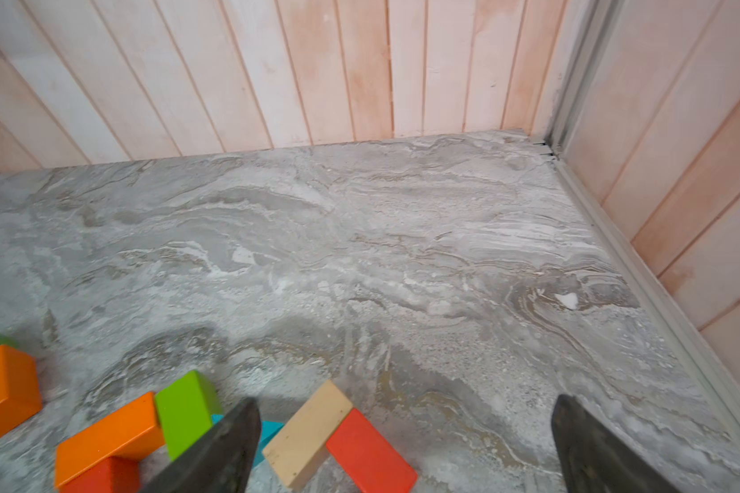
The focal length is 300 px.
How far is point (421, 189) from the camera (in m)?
0.422
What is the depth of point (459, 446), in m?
0.227
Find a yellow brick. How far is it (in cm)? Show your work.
Position in the image: (296, 452)
Edge pixels: (291, 418), (326, 449)
Apparent size = √((326 − 291)² + (449 − 418)²) = 47 px
Actual size ≈ 3.3 cm
Distance from the camera = focal length × actual size ÷ apparent size = 300 × 3.3 ÷ 47 = 21.1 cm
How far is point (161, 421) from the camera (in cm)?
21.7
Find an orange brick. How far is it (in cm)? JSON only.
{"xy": [127, 435], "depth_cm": 21.1}
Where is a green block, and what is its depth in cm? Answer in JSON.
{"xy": [186, 402], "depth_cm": 22.4}
